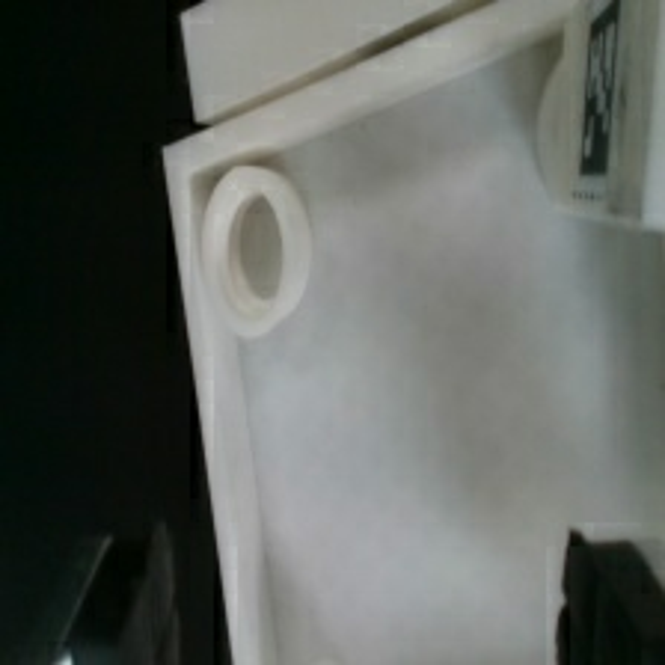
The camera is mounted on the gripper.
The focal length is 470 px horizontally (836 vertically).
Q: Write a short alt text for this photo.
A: Close-up of a white tray against a dark background
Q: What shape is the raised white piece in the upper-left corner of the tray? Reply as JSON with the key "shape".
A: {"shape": "ring"}
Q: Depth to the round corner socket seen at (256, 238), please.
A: In camera coordinates, the round corner socket seen at (256, 238) has a depth of 18.2 cm.
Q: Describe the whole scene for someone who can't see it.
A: A pale, shallow tray with raised edges fills most of the view, with a round ring in its upper-left corner and a white object bearing a black-and-white printed marker at the upper right. The area to the left is almost completely black. Dark, blurry gripper parts show at the bottom left and bottom right.
